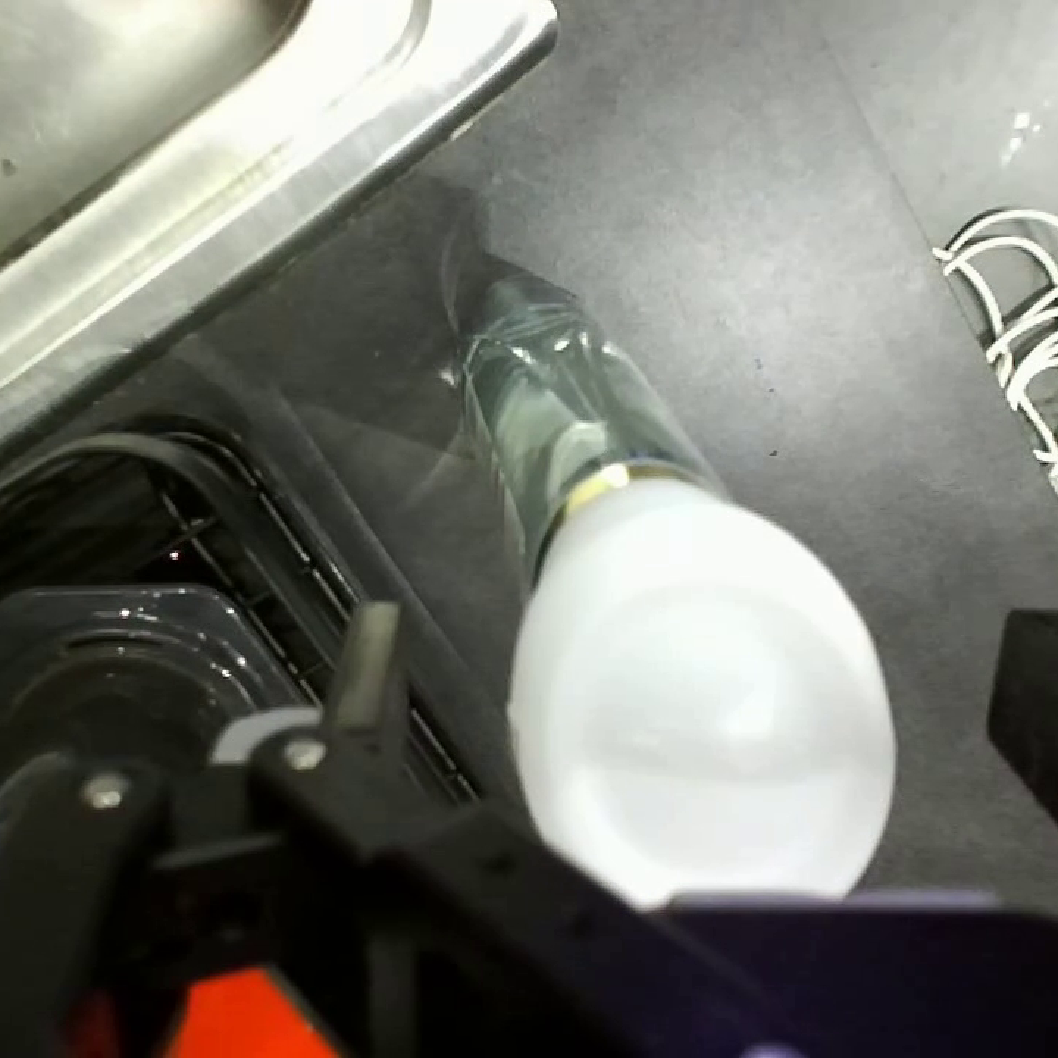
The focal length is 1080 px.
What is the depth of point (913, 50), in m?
1.156
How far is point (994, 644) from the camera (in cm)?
39.6
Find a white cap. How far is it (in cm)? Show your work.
Pixel: (703, 732)
Endpoints: (512, 700), (882, 680)
Span in pixels = √((882 - 512)² + (700 - 680)²) = 371 px
Physical span ≈ 4.9 cm
Distance = focal length · physical span / span in pixels = 1080 · 4.9 / 371 = 14.3 cm
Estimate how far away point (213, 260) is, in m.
0.316
